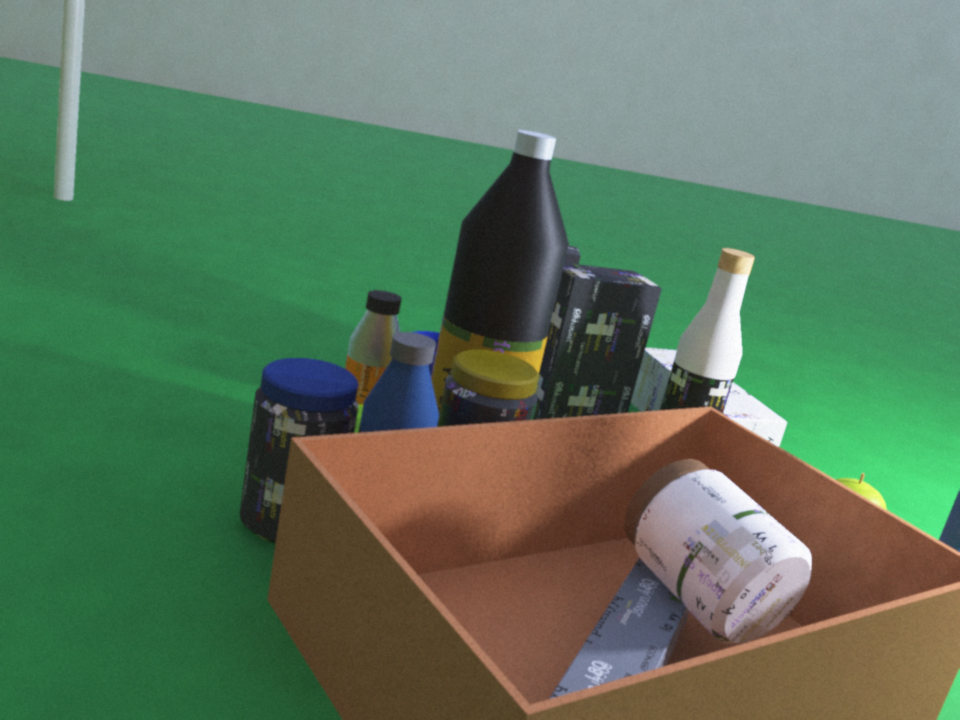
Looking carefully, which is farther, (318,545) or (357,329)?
(357,329)

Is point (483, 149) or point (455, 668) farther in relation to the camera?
point (483, 149)

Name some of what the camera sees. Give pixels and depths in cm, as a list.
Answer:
- box [595, 342]: 95.3 cm

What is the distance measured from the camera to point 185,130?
91.14 inches

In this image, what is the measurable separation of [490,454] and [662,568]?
0.143 m

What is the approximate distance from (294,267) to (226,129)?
48.26 inches

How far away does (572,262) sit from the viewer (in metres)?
0.998

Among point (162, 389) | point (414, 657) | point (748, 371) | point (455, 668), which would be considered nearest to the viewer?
point (455, 668)

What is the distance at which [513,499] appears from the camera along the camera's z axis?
2.345 ft

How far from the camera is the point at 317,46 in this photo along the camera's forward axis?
3.058 meters

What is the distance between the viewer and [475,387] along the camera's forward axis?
2.258ft

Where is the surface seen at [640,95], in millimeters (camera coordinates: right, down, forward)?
(558, -920, 3310)

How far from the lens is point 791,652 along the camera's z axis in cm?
49.9

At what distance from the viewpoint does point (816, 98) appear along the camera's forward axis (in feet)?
11.262

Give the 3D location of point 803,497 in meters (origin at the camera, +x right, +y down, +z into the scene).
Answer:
(0.247, 0.105, 0.727)

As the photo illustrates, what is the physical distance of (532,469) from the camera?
0.713 meters

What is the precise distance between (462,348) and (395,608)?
0.998ft

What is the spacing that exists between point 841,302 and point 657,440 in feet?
4.346
